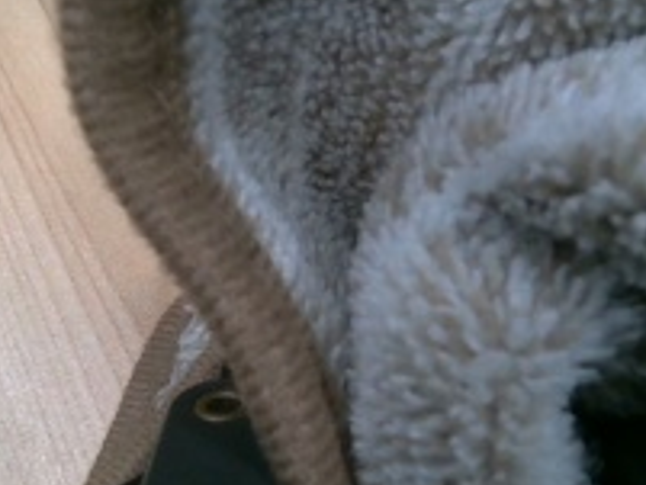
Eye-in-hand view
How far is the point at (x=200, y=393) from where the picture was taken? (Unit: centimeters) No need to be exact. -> about 8 cm
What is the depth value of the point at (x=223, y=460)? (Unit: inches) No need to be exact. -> about 3 in
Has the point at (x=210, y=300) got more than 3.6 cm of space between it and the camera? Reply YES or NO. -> YES
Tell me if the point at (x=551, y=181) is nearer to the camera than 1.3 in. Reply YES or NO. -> NO
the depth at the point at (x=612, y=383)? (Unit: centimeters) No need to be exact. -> about 6 cm
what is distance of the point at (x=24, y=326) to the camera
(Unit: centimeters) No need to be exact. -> about 12 cm
